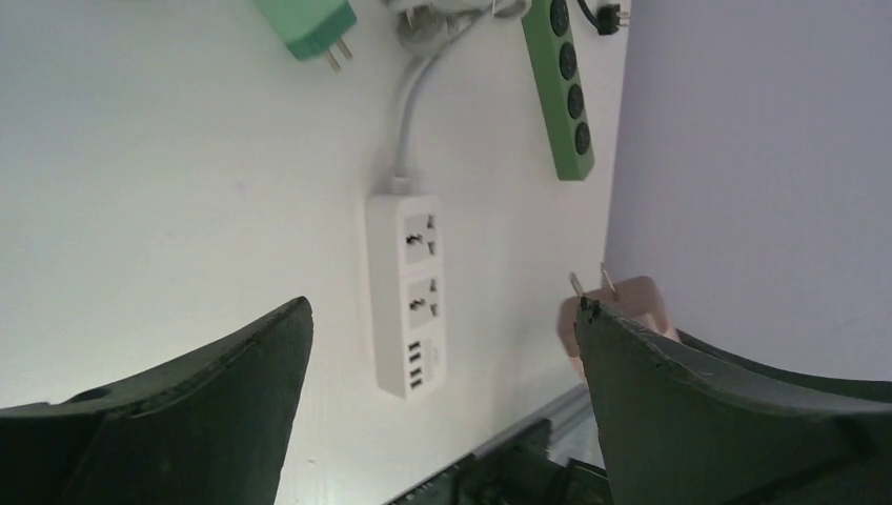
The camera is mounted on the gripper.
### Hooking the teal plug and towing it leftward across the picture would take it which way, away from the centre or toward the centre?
Away from the centre.

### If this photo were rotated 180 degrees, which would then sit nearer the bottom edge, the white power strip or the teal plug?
The teal plug.

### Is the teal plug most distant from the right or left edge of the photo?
Right.

